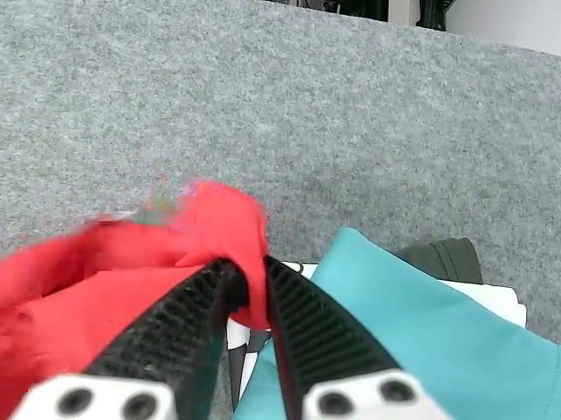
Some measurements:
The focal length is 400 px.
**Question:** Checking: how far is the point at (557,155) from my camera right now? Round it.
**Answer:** 0.30 metres

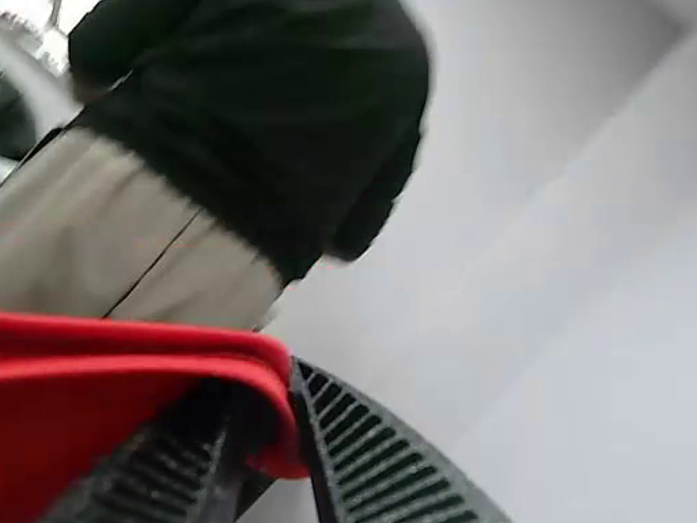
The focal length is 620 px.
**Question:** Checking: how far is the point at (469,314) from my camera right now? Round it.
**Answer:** 1.60 metres

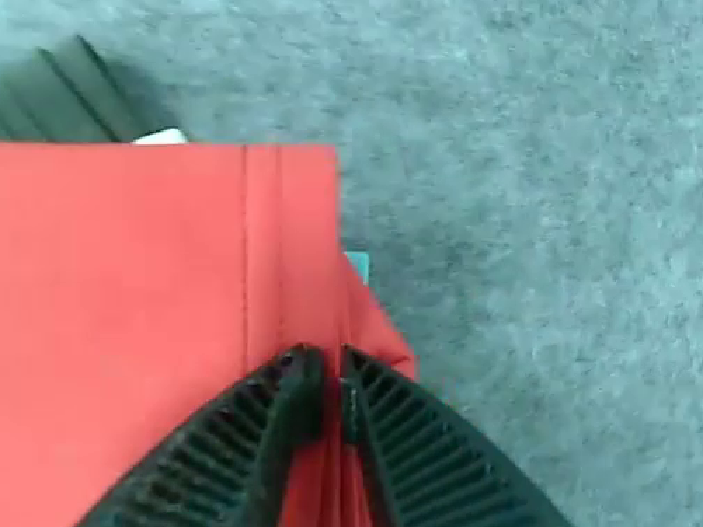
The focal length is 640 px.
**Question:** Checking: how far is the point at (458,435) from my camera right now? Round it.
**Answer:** 0.10 metres

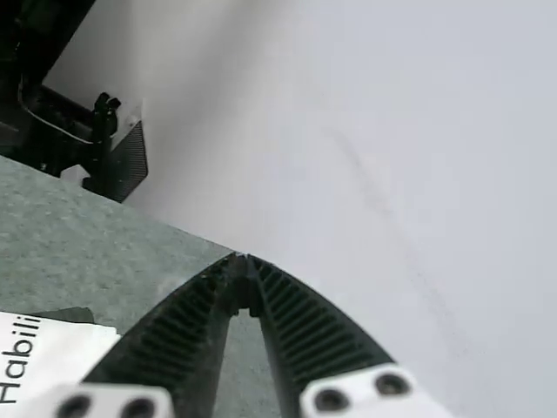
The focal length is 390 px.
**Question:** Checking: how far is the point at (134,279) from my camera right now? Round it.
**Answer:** 0.45 metres

